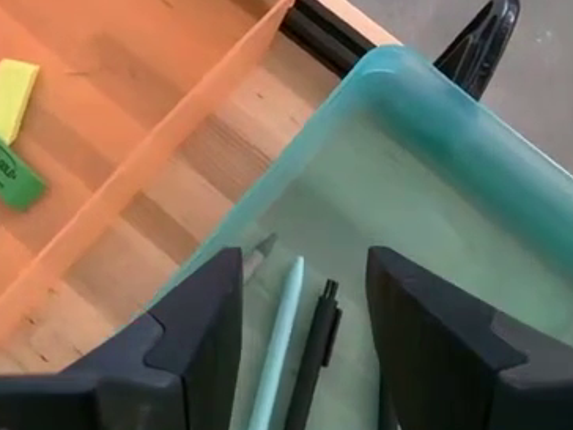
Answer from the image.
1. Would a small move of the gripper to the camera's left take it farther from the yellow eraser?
no
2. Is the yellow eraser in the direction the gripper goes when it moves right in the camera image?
no
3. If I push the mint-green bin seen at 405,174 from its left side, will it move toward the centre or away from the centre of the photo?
away from the centre
